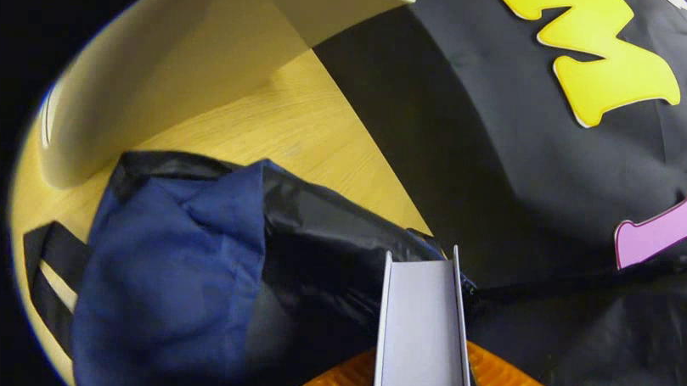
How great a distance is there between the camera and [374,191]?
396 mm

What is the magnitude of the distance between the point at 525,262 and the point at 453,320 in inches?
18.41

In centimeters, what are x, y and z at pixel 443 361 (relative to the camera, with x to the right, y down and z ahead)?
(3.7, 7.8, 8.4)

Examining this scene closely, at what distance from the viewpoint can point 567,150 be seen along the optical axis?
326mm

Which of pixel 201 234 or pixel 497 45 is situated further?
pixel 497 45

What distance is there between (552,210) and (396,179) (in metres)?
0.292

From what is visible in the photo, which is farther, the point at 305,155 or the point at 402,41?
the point at 402,41

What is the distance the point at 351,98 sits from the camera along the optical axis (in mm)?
449

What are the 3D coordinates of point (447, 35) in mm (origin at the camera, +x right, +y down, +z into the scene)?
(134, -295, 338)

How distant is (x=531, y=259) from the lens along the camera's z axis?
0.424 m

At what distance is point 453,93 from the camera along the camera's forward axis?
1.225 feet

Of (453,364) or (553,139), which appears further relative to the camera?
(553,139)

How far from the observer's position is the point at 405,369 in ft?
0.279

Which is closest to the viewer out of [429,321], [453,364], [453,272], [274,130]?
[453,364]

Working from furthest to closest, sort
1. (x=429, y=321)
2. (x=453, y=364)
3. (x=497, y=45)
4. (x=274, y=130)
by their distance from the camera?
(x=497, y=45) > (x=274, y=130) > (x=429, y=321) > (x=453, y=364)

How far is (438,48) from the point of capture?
351 millimetres

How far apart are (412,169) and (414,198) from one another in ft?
0.224

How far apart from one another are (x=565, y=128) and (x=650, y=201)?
0.247 metres

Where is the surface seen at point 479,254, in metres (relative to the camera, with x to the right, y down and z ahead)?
(0.276, 0.139, 0.485)

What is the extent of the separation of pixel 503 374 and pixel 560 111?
44.5 cm

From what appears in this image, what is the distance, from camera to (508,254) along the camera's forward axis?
1.471ft

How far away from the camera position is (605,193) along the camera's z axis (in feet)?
0.995

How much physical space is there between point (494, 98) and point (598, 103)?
193 millimetres
